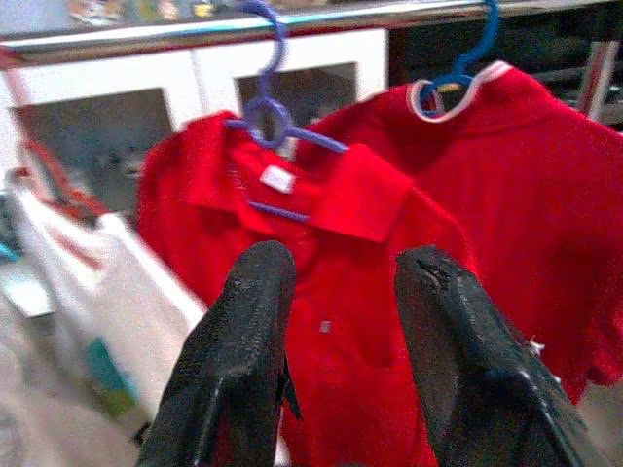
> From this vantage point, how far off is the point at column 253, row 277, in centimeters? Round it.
It's 8 cm away.
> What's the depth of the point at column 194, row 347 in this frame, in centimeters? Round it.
Maybe 7 cm.
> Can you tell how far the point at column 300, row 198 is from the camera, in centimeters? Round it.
That's 33 cm.
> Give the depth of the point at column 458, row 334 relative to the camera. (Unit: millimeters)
About 66 mm from the camera.
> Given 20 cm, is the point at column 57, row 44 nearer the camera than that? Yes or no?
no
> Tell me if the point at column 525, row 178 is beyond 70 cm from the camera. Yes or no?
no
